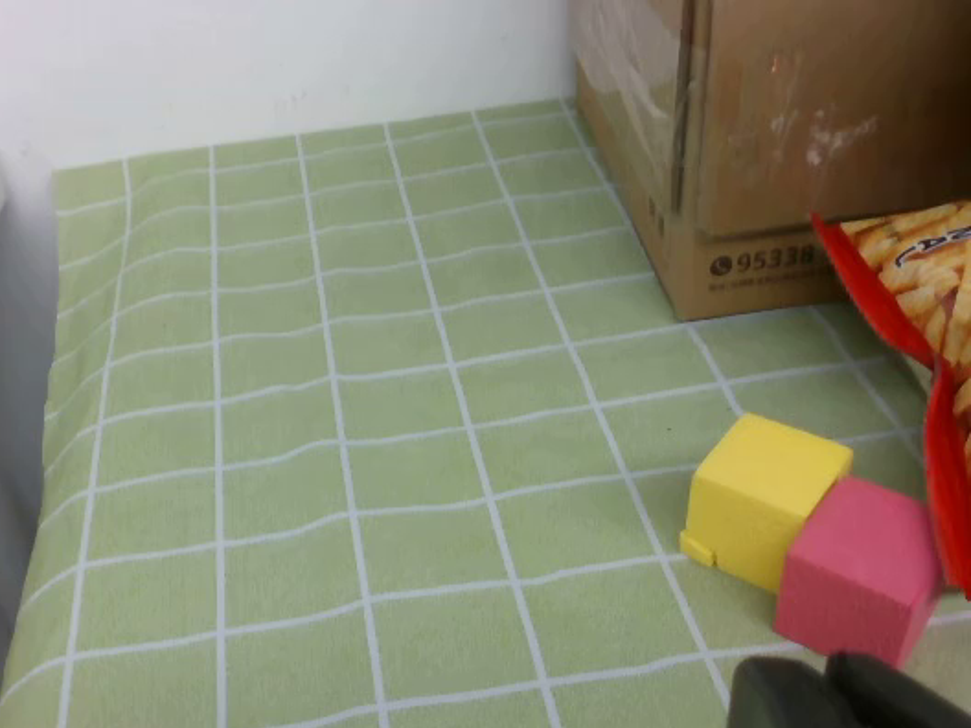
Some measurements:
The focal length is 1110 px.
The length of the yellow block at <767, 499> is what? About 5.1 cm.
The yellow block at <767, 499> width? About 3.5 cm.
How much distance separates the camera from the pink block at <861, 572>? About 30.9 cm.
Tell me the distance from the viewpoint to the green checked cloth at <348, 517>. About 40.0 cm.
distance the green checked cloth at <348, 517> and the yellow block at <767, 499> About 14.4 cm.
